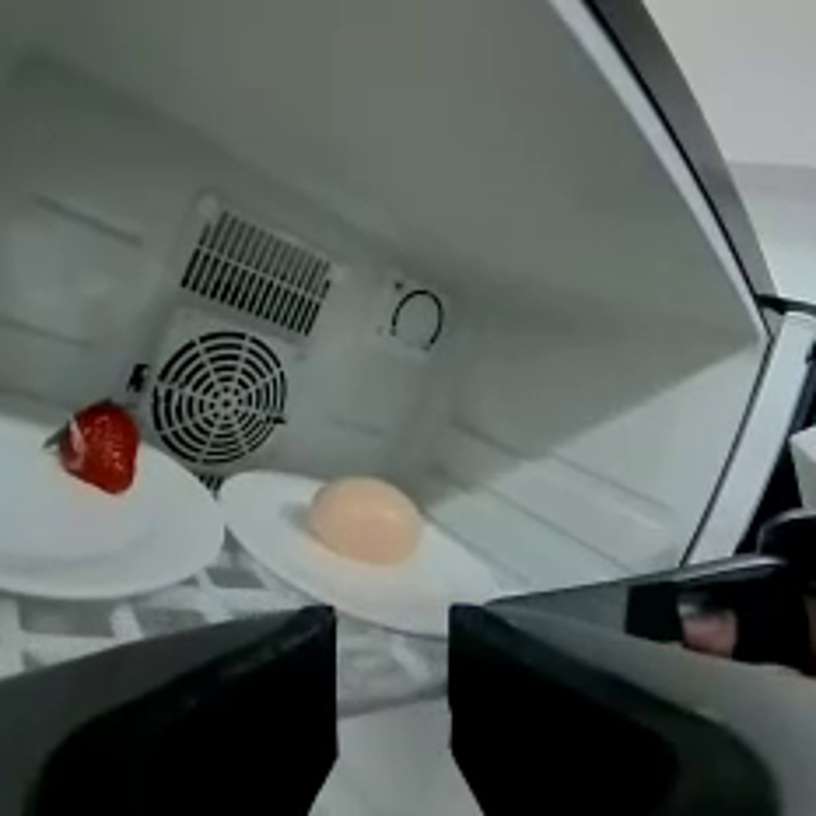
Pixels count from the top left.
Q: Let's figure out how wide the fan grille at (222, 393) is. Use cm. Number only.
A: 7.6
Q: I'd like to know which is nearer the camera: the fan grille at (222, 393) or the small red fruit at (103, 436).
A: small red fruit
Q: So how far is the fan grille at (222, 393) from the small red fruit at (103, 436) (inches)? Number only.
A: 3.5
